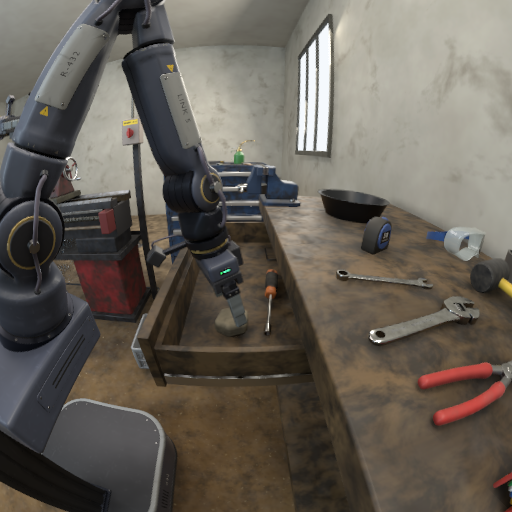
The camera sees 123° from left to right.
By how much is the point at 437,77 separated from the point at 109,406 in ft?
5.668

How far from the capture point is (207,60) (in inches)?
115.78

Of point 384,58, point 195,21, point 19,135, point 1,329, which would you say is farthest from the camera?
point 195,21

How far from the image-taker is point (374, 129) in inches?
40.75

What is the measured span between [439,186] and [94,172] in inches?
190.98

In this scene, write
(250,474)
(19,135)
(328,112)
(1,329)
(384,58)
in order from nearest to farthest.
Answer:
1. (19,135)
2. (1,329)
3. (250,474)
4. (384,58)
5. (328,112)

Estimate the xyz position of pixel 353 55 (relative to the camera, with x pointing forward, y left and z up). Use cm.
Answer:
(105.7, -62.4, 128.4)

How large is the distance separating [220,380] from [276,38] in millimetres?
4194

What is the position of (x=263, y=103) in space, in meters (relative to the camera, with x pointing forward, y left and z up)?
(3.344, -0.122, 2.484)

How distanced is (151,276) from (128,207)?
1.740ft

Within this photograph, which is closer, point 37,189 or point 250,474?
point 37,189

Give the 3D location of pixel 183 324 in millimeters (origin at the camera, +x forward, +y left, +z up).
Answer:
(461, 149, -141)

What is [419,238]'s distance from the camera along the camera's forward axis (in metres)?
0.542

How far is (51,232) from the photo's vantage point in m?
0.213

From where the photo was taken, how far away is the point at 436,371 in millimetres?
172

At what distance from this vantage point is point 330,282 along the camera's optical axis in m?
0.335

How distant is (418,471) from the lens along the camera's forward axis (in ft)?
0.295

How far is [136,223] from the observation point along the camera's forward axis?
138.55 inches

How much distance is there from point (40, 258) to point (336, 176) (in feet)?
5.714

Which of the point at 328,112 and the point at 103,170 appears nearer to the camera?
the point at 328,112

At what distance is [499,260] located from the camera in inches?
11.22

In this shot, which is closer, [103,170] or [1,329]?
[1,329]

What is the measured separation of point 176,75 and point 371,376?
390 millimetres
